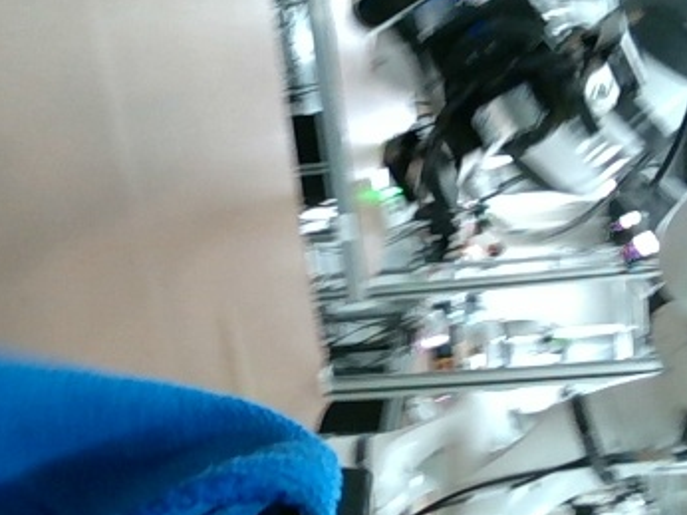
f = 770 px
Along the camera's viewing axis, the cloth at [32, 462] is 0.167 metres out.
The distance from the camera to pixel [54, 263] is 0.694 metres.
Of pixel [300, 404] and pixel [90, 350], the camera is farther from pixel [300, 404].
Depth-wise, of pixel [656, 130] and pixel [34, 301], the nearer is pixel [656, 130].
The estimated depth of pixel [42, 80] from the camera is 0.700 metres.
The distance from the camera to pixel [207, 438] is 0.162 metres.
